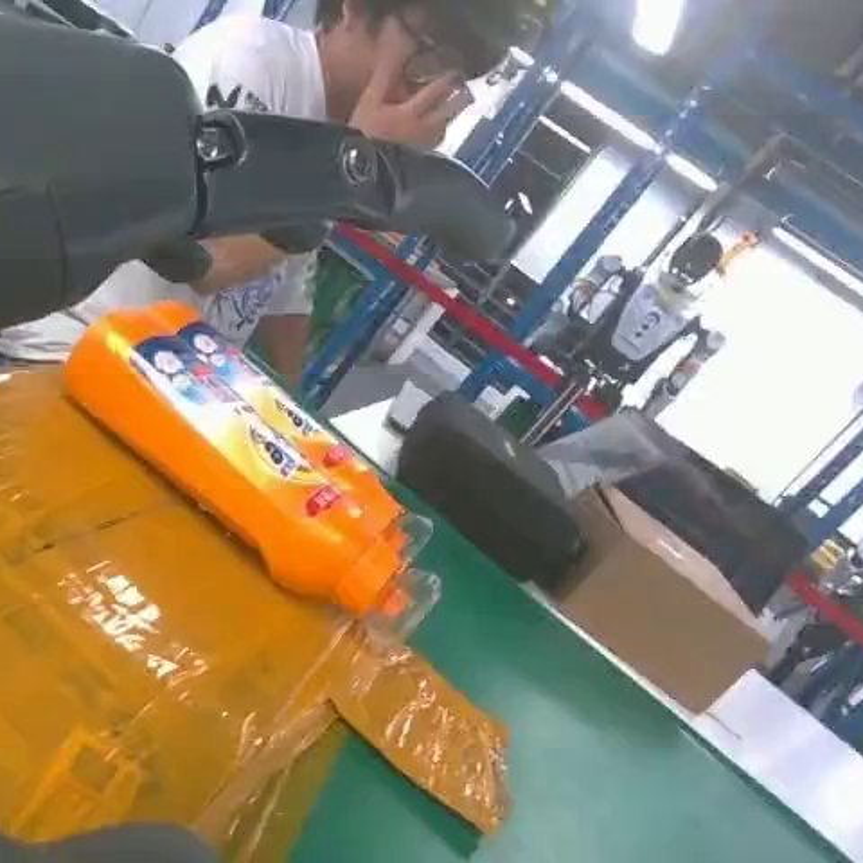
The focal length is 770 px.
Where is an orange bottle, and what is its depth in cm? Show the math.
Location: (139, 378)
Endpoints: (77, 343), (426, 609)
Size in pixels = √((426 - 77)² + (609 - 343)²) = 439 px
Actual size ≈ 29.7 cm
Distance from the camera = focal length · actual size / size in pixels = 770 · 29.7 / 439 = 52.1 cm
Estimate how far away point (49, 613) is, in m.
0.36
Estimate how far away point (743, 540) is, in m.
1.68
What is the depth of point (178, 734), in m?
0.35
